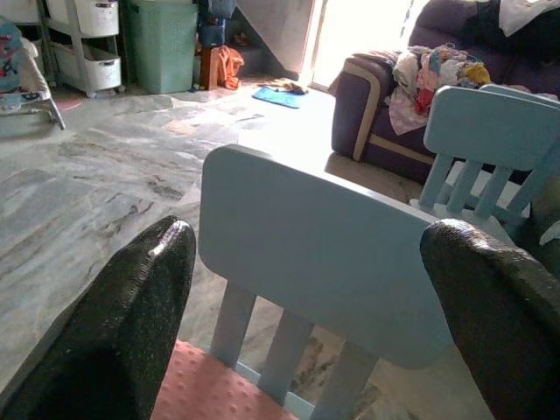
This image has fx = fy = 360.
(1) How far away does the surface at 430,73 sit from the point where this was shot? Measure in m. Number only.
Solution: 1.704
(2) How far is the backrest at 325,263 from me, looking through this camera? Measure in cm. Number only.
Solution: 43.6
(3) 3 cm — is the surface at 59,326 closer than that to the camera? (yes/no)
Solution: No.
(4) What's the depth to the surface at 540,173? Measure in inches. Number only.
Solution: 42.3
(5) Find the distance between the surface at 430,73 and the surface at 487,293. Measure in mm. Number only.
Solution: 1879
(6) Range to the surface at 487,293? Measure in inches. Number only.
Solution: 2.9
